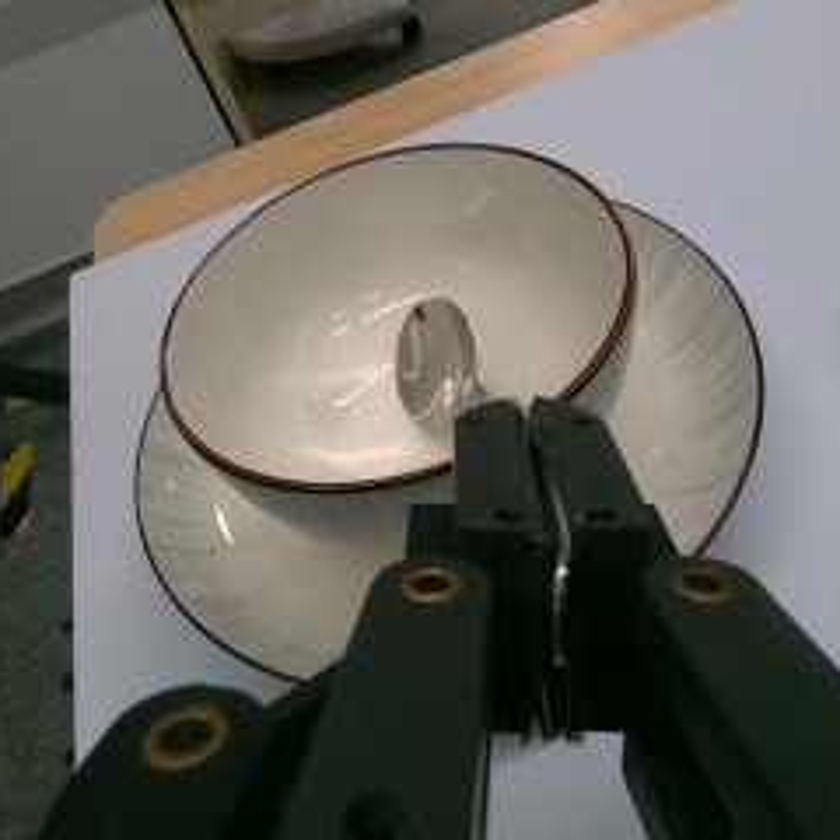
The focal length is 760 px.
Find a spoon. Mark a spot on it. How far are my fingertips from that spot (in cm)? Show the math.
Where the fingertips would meet: pixel (510, 470), depth ~ 11.4 cm
Spoon: pixel (442, 393), depth ~ 20.3 cm
Forward = object depth - fingertip depth = 20.3 - 11.4 = 8.9 cm
Right of the fingertips ~ -1.0 cm
Down from the fingertips ~ -1.5 cm
Distance = sqrt(forward**2 + right**2 + down**2) = sqrt(8.9**2 + (-1.0)**2 + (-1.5)**2) = 9.1 cm
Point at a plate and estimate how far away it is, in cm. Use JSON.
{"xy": [267, 586], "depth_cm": 20.8}
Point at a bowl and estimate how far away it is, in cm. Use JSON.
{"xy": [467, 222], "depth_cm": 21.4}
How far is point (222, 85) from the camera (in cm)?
124.4
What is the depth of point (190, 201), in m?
0.406
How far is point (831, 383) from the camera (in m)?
0.222
